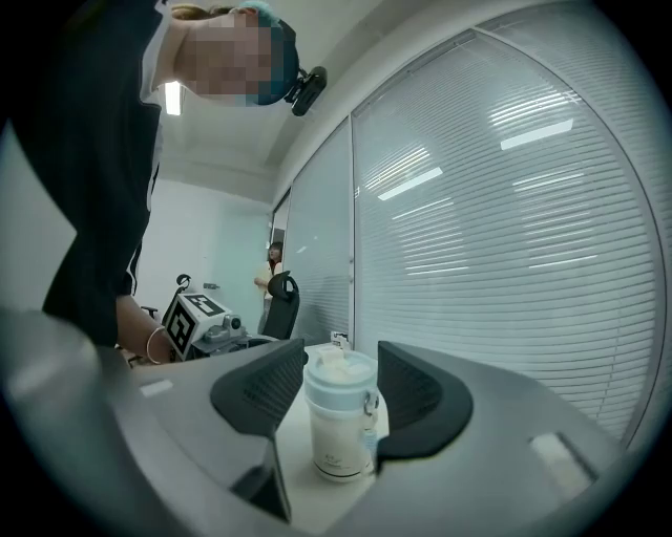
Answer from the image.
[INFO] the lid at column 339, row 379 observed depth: 14.0 cm.
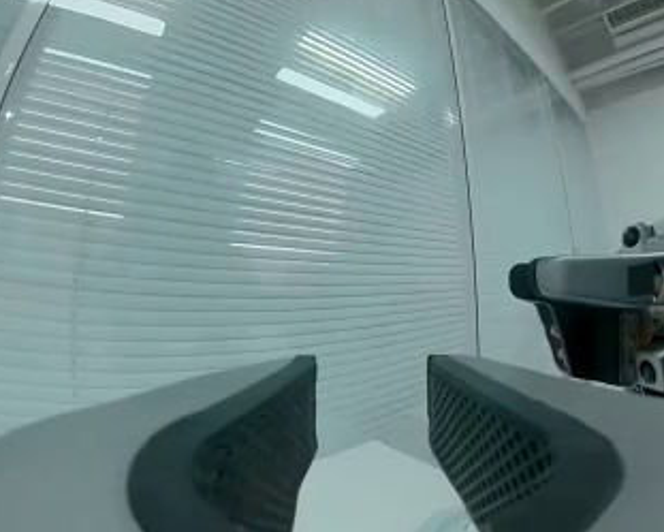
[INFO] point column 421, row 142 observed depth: 82.2 cm.
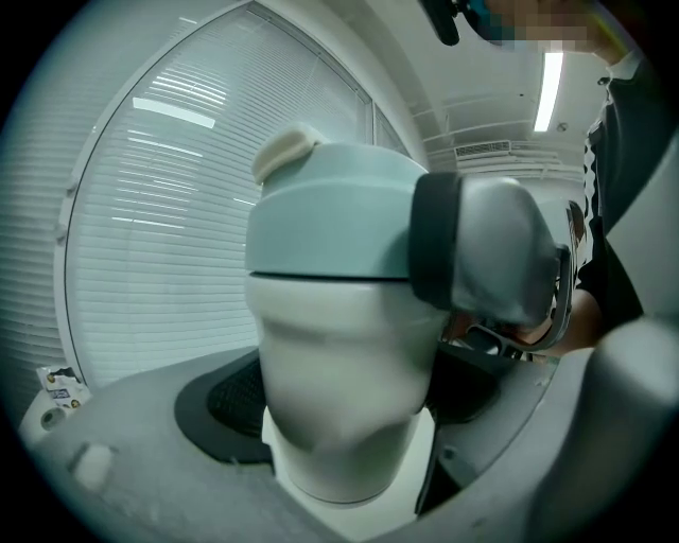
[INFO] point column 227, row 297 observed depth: 37.1 cm.
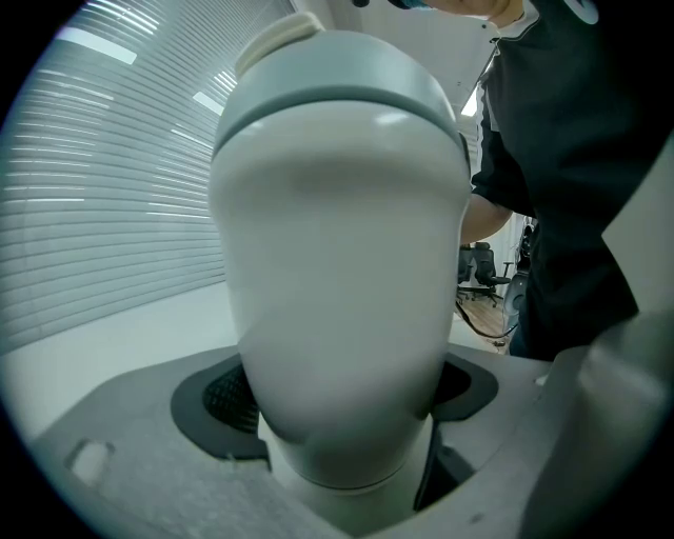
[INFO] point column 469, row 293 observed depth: 261.2 cm.
